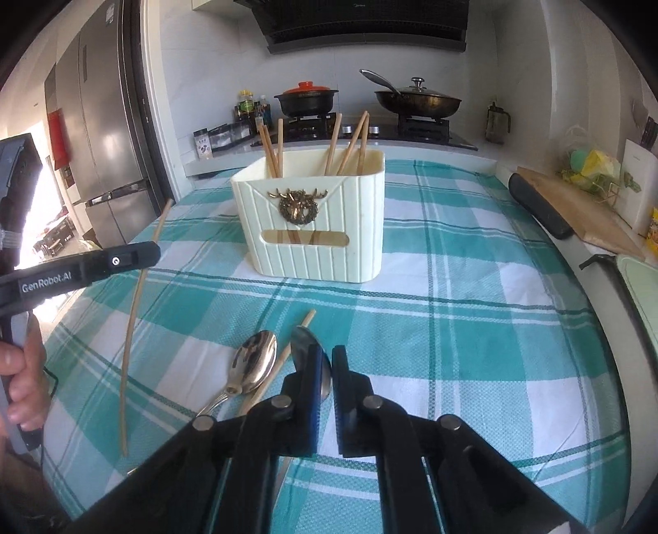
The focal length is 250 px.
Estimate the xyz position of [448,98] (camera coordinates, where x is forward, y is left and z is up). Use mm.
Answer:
(586, -403, 609)

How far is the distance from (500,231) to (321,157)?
1.013 feet

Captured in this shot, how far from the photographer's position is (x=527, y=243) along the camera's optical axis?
0.313 metres

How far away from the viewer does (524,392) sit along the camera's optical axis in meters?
0.157

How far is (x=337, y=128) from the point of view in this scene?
297 mm

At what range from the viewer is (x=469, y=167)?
0.556 meters

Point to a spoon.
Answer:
[306, 341]

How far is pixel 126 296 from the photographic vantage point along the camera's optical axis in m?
0.307

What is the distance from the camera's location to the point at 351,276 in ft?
0.910

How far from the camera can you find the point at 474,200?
0.434 metres

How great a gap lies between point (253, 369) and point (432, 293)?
0.197 meters

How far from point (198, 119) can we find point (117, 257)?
0.963 metres

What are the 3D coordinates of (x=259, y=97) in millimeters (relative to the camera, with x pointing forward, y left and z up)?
(990, 330, 945)

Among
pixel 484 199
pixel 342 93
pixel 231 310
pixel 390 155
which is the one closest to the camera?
pixel 231 310

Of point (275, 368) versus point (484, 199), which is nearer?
point (275, 368)

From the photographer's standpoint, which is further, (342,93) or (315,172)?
(342,93)

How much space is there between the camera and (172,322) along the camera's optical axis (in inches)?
10.30

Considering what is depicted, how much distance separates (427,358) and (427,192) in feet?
1.245
